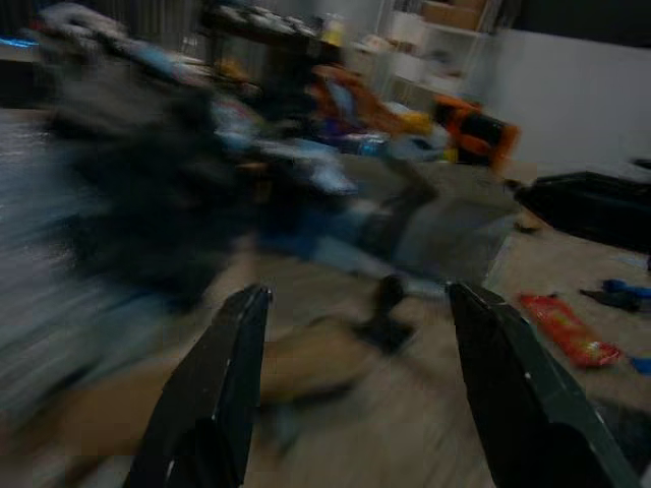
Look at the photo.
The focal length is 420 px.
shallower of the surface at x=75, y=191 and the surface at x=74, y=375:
the surface at x=74, y=375
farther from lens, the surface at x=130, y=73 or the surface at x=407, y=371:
the surface at x=130, y=73
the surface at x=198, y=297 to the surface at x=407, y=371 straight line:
0.134 m
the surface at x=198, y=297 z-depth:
0.255 m
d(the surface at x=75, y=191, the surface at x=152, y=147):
0.049 m
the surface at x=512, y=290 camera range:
0.347 m
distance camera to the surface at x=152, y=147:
0.243 m
